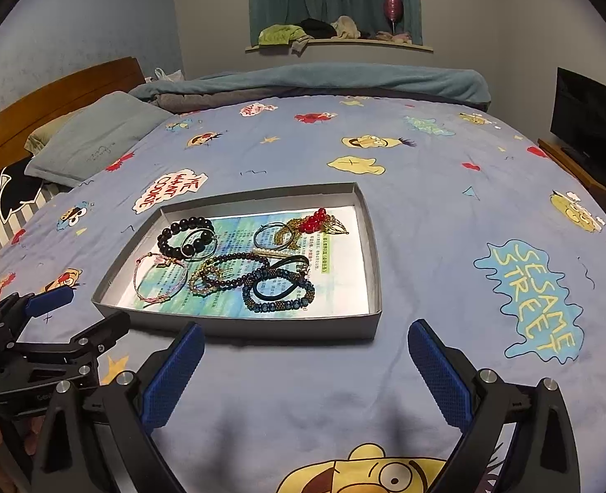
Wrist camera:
Relative to pixel (x=370, y=398), pixel (x=168, y=171) is further back by 37.8 centimetres.
Seen from the camera, pixel (x=350, y=303) lies at a depth of 21.2 centimetres.
The distance between the camera and pixel (x=282, y=159) comes out to 47.4 centimetres.
The distance between the camera and pixel (x=443, y=354) comes out to 7.4 centimetres.
Pixel (x=330, y=213) has a depth from the camera of 31.6 centimetres.
The estimated depth of pixel (x=434, y=340) from the camera is 8.3 centimetres.
